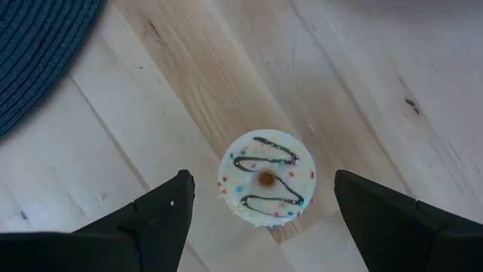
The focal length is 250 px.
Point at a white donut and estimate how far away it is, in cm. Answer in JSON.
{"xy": [266, 151], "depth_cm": 11.4}
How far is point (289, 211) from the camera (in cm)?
11.8
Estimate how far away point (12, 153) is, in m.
0.140
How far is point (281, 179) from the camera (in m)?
0.116
